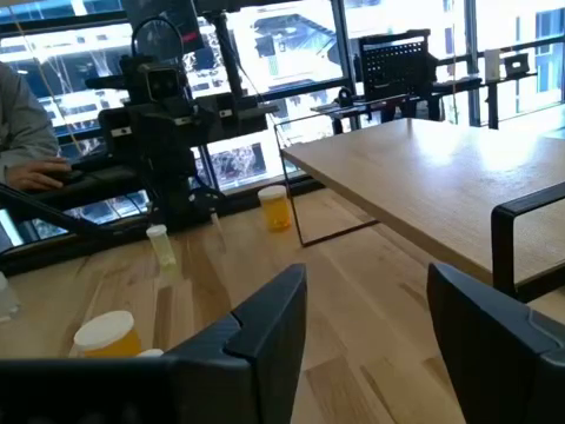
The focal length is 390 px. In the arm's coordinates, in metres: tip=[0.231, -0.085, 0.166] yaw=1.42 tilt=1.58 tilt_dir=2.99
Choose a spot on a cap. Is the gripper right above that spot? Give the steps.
Cap: pixel (111, 325)
Where the gripper would land: below the picture
Offset right in the picture ≈ -0.228 m
Offset up in the picture ≈ 0.180 m
Picture right, in the arm's axes = (cos(yaw), sin(yaw)) = (cos(1.42), sin(1.42)) = (0.150, 0.989)
Picture up, in the arm's axes = (-sin(yaw), cos(yaw)) = (-0.989, 0.150)
Move = offset right × picture right + offset up × picture up = -0.228 × (0.150, 0.989) + 0.180 × (-0.989, 0.150) = (-0.212, -0.198) m
New position = tip + move = (0.231, -0.085) + (-0.212, -0.198) = (0.019, -0.283) m
Length of the move = √((-0.212)² + (-0.198)²) = 0.290 m
Lined up (within 0.02 m)? 0.290 ≥ 0.02, so no
